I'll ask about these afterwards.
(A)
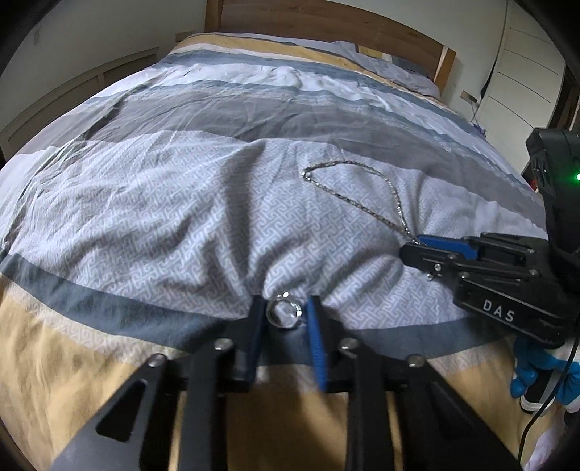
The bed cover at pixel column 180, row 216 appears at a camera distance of 125mm.
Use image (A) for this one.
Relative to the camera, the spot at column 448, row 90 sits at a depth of 1134mm.
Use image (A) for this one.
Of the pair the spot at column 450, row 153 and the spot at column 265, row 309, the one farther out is the spot at column 450, row 153.
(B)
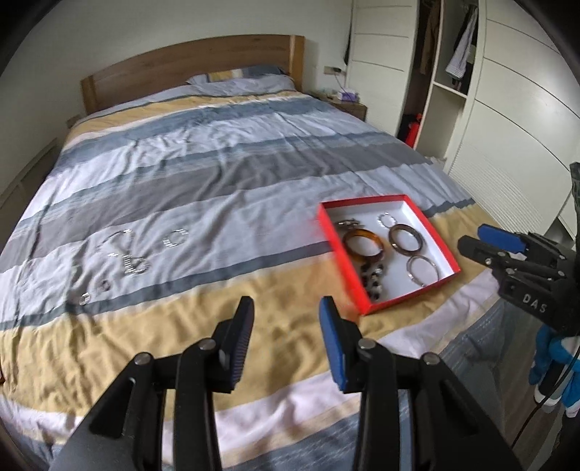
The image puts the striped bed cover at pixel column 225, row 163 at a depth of 540mm.
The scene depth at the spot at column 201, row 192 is 450mm.
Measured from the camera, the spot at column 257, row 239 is 367mm away.
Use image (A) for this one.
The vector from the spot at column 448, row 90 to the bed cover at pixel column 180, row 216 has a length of 2133mm.
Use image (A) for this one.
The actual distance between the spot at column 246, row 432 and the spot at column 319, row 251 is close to 105mm.
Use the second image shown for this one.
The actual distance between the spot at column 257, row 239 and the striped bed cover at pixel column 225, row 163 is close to 289mm.
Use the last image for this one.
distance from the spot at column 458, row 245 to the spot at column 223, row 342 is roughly 201mm
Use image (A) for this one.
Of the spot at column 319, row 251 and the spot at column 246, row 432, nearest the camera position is the spot at column 246, row 432.
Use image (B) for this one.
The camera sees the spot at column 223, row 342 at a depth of 78mm.
